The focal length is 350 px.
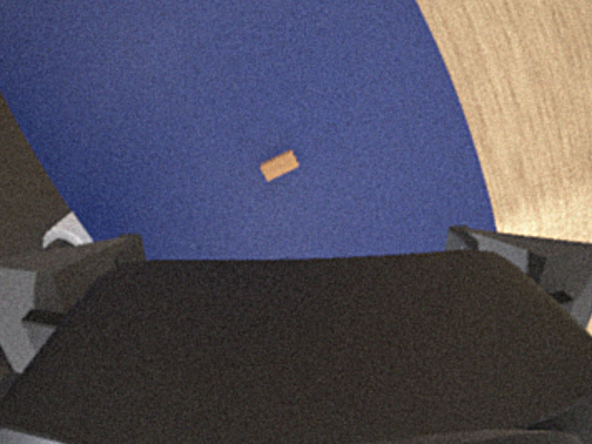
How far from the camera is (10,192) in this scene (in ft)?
1.741

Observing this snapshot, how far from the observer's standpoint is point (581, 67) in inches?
37.70

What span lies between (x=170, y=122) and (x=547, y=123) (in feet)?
4.329

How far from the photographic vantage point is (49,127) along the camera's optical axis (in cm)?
37.5

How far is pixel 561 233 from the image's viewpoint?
49.87 inches

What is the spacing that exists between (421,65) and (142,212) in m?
0.400

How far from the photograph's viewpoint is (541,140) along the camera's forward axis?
3.550 ft

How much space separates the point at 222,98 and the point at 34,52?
275 mm

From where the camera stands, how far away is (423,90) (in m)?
0.383

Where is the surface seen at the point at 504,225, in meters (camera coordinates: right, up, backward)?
(0.830, -0.026, -1.225)

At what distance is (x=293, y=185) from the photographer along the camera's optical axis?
0.427 meters

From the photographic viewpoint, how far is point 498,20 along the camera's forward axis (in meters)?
0.898

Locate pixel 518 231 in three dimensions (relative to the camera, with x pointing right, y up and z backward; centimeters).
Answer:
(91.3, -5.6, -124.3)
